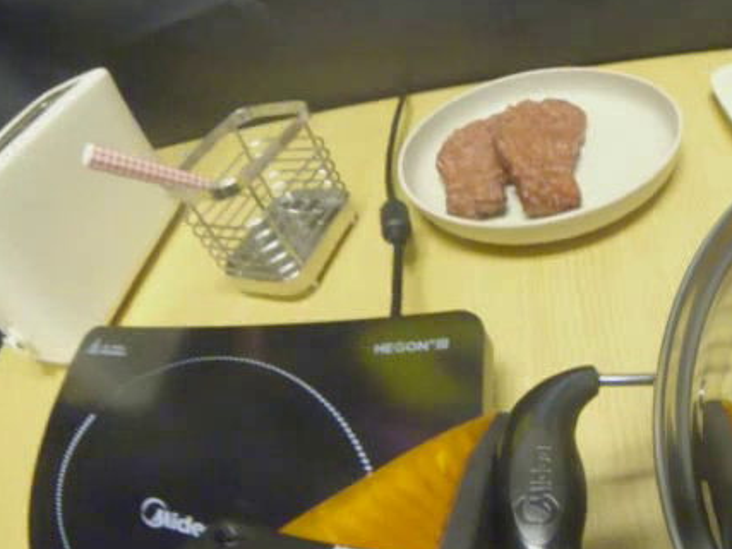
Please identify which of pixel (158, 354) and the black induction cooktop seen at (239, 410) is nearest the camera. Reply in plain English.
In the depth comparison of pixel (158, 354) and the black induction cooktop seen at (239, 410), the closer one is the black induction cooktop seen at (239, 410).
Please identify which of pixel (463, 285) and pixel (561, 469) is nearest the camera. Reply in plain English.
In the depth comparison of pixel (463, 285) and pixel (561, 469), the closer one is pixel (561, 469).
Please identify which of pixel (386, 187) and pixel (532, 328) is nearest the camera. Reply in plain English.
In the depth comparison of pixel (386, 187) and pixel (532, 328), the closer one is pixel (532, 328).
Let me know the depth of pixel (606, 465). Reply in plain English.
Pixel (606, 465) sits 21.9 cm from the camera.
